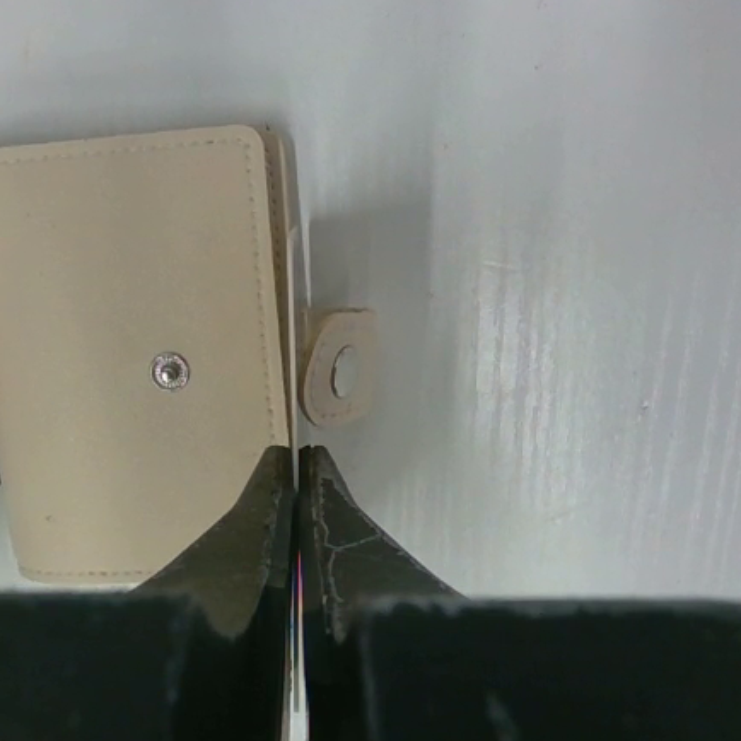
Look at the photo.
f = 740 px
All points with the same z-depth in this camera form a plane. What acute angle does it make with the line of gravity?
Around 75°
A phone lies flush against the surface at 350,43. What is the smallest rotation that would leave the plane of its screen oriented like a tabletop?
Around 0°
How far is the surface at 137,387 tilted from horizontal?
Around 1°
